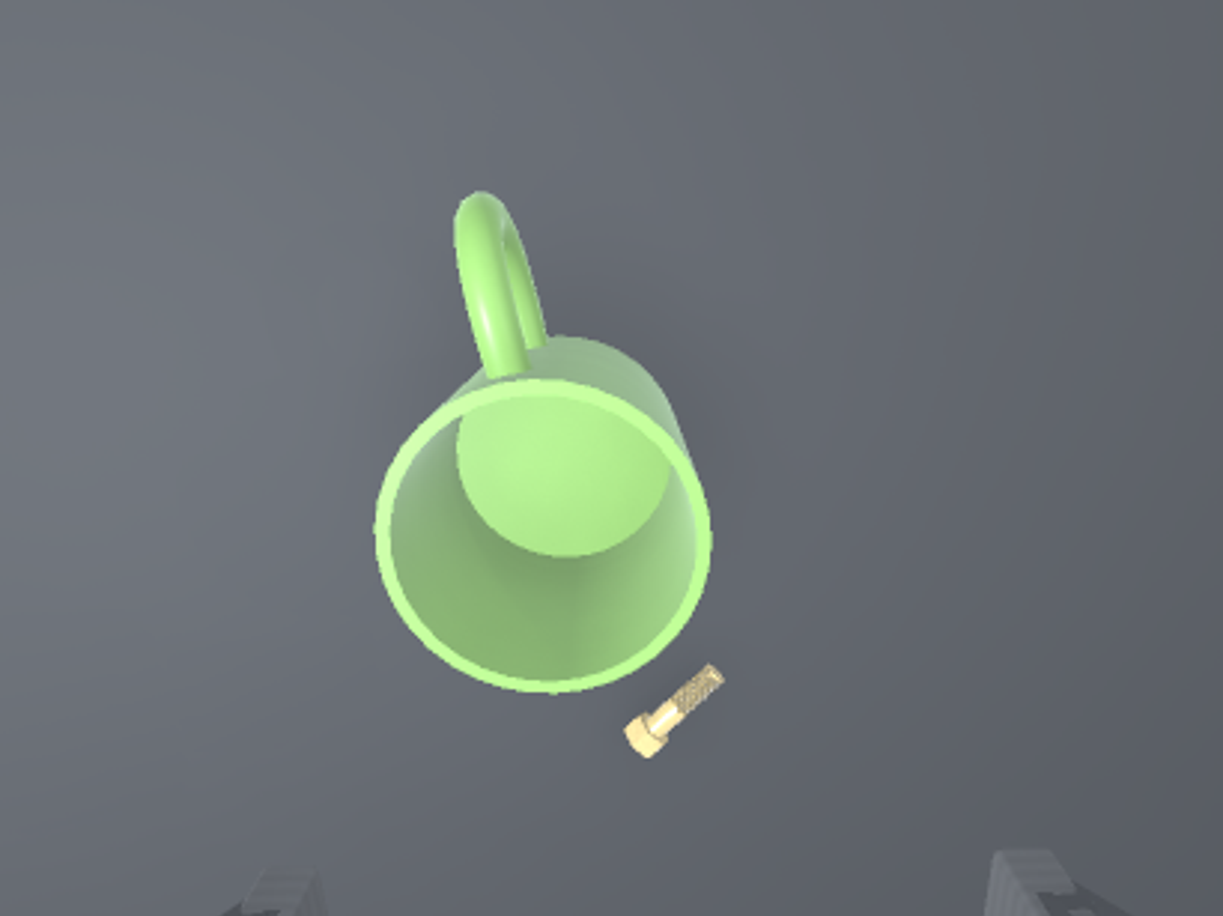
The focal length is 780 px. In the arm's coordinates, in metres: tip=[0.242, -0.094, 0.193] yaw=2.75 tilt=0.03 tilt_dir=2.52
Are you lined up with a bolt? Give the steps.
Bolt: pixel (669, 711)
Spot straight below the gripper: (631, 557)
Error right in the image ≈ 0.011 m
Error up in the image ≈ -0.052 m
Image right, in the arm's axes = (cos(yaw), sin(yaw)) = (cos(2.75), sin(2.75)) = (-0.924, 0.382)
Image up, in the arm's axes = (-sin(yaw), cos(yaw)) = (-0.382, -0.924)
Move = error right * image right + error up * image up = 0.011 * (-0.924, 0.382) + (-0.052) * (-0.382, -0.924) = (0.010, 0.052) m
Target = tip + move = (0.242, -0.094) + (0.010, 0.052) = (0.252, -0.042) m
Distance to move = sqrt(0.010^2 + 0.052^2) = 0.053 m
Lined up (within 0.02 m)? 0.053 >= 0.02, so no
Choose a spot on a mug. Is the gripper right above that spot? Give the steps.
Mug: pixel (541, 496)
Spot straight below the gripper: (631, 557)
Error right in the image ≈ -0.027 m
Error up in the image ≈ 0.023 m
Image right, in the arm's axes = (cos(yaw), sin(yaw)) = (cos(2.75), sin(2.75)) = (-0.924, 0.382)
Image up, in the arm's axes = (-sin(yaw), cos(yaw)) = (-0.382, -0.924)
Move = error right * image right + error up * image up = -0.027 * (-0.924, 0.382) + 0.023 * (-0.382, -0.924) = (0.016, -0.032) m
Target = tip + move = (0.242, -0.094) + (0.016, -0.032) = (0.258, -0.126) m
Distance to move = sqrt(0.016^2 + (-0.032)^2) = 0.036 m
Lined up (within 0.02 m)? 0.036 >= 0.02, so no
